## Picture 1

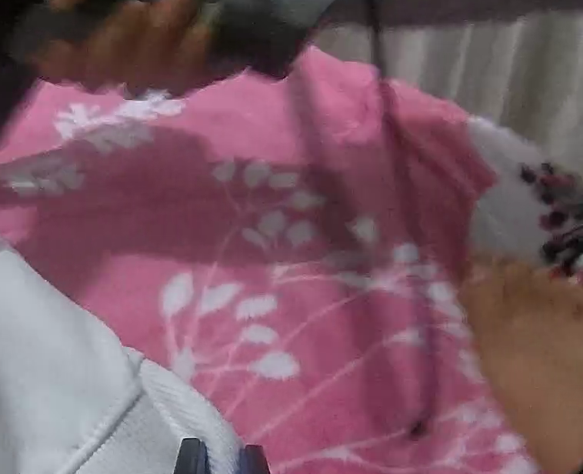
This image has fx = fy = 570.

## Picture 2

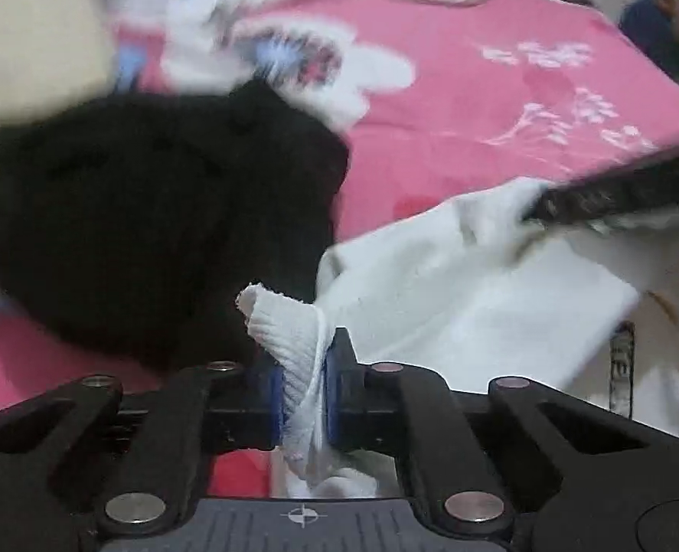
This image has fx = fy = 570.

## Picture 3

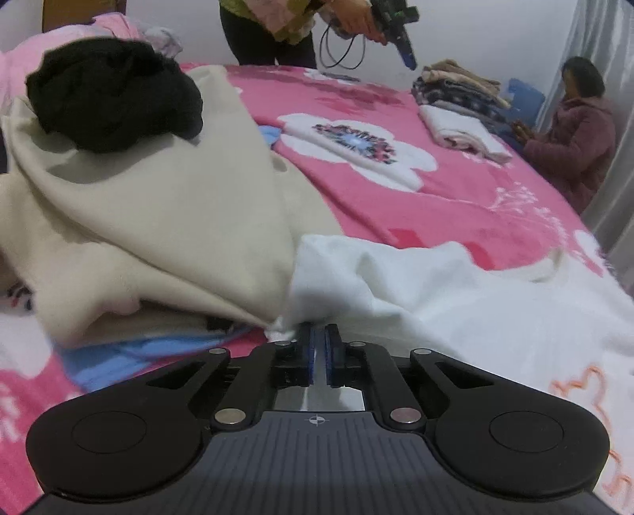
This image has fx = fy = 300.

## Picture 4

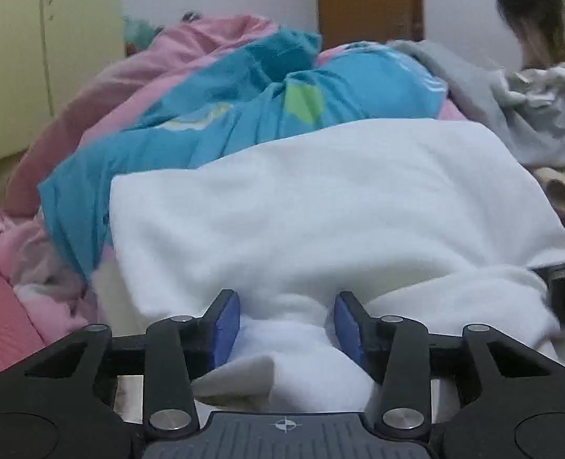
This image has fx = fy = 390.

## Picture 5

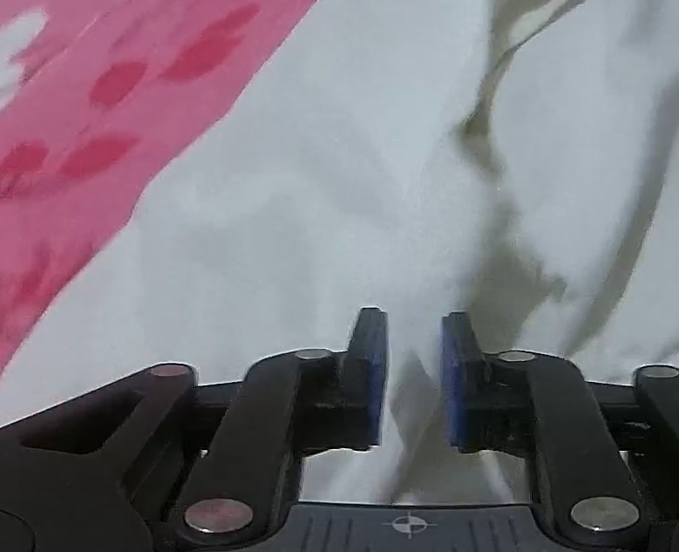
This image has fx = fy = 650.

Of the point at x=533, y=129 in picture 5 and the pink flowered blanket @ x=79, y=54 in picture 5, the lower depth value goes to the point at x=533, y=129 in picture 5.
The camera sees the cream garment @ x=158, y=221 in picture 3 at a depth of 0.147 m.
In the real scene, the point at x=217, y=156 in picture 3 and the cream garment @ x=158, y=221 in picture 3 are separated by 0.092 m, point to point.
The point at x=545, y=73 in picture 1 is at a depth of 1.028 m.
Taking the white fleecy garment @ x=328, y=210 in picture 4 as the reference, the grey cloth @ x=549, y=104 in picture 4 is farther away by 0.318 m.
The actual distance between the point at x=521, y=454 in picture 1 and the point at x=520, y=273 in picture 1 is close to 0.118 m.
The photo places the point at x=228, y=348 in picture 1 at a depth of 0.230 m.
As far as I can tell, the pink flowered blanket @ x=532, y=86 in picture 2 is 0.523 m from the camera.
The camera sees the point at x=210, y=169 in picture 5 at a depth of 0.264 m.
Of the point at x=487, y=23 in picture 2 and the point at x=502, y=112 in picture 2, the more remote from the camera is the point at x=487, y=23 in picture 2.
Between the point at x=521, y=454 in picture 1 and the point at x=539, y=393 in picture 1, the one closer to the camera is the point at x=521, y=454 in picture 1.
